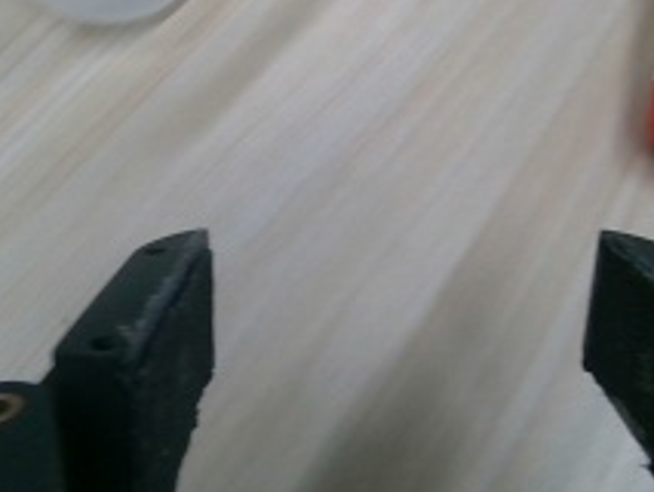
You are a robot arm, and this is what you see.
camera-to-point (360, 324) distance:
14.0 cm
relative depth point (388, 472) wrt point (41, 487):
7.3 cm
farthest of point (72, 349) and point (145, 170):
Point (145, 170)
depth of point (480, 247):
14.8 cm
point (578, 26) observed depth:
17.4 cm
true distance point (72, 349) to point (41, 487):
1.7 cm
